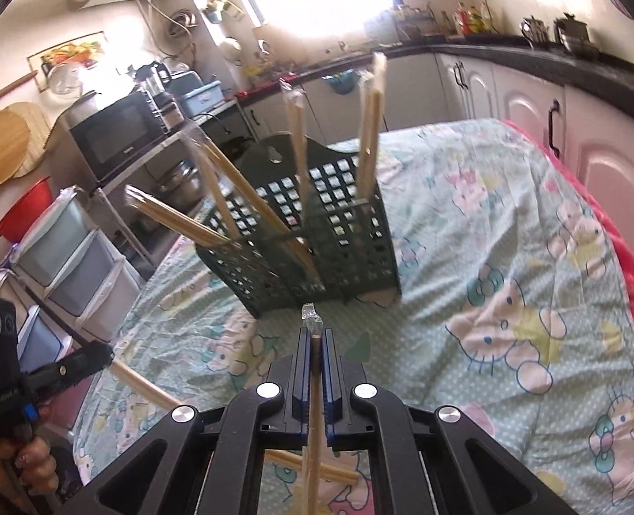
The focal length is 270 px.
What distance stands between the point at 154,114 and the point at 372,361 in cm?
124.5

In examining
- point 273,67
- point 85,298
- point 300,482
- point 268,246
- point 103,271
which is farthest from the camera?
point 273,67

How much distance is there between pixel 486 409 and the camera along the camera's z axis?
0.146 meters

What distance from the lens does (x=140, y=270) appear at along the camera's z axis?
0.946 metres

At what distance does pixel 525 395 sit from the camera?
0.450ft

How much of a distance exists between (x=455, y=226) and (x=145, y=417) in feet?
1.465

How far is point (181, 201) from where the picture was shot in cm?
115.7

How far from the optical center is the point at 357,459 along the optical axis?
0.157 m

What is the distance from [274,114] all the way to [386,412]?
1.832 metres

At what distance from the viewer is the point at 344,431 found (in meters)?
0.063

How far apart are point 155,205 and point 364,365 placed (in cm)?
23.3

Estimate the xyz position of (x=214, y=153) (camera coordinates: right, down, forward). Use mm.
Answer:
(-89, -91, 213)

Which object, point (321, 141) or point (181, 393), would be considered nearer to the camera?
point (181, 393)

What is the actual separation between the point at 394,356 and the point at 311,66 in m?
2.074

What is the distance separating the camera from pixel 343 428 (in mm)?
64

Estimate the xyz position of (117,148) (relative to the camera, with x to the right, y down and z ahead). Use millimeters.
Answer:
(-767, -433, 779)

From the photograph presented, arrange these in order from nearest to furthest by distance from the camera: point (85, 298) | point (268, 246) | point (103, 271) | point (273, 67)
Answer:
point (268, 246) < point (85, 298) < point (103, 271) < point (273, 67)

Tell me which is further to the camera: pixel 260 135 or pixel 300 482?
pixel 260 135

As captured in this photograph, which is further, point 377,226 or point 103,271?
point 103,271

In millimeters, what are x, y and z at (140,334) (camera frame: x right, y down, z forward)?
(-296, 126, 371)

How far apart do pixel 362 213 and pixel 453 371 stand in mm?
146

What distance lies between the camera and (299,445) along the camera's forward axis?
0.064 metres

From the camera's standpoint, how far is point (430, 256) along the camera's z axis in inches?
10.75
